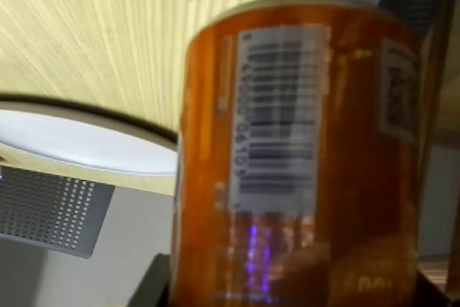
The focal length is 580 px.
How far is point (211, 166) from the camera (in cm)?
12.7
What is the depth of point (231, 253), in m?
0.12
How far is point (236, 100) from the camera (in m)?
0.12
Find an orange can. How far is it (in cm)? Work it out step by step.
Location: (293, 248)
Edges: (175, 200), (416, 208)
Apparent span = sqrt((416 - 175)**2 + (208 - 200)**2) = 241 px
True span ~ 5.2 cm
Depth = focal length * true span / apparent span = 580 * 5.2 / 241 = 12.5 cm
